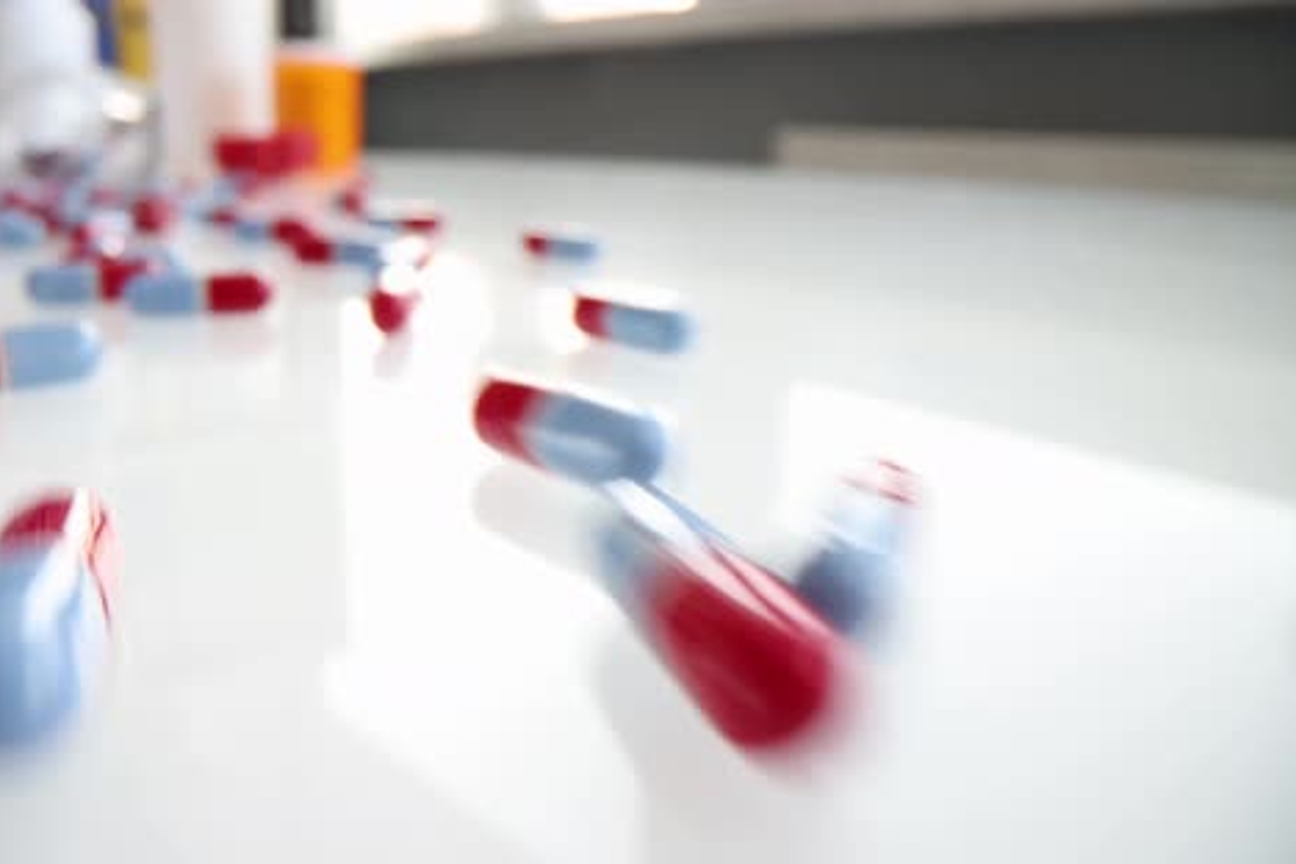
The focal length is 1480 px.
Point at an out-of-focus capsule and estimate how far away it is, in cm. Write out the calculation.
Location: (721, 624)
Edge pixels: (607, 488), (815, 724)
Size in the image = sqrt((815 - 607)^2 + (724 - 488)^2) = 315 px
Physical size ≈ 1.6 cm
Depth = focal length * physical size / size in the image = 1480 * 1.6 / 315 = 7.5 cm
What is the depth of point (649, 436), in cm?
10.6
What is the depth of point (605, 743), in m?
0.080
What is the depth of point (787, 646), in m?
0.072
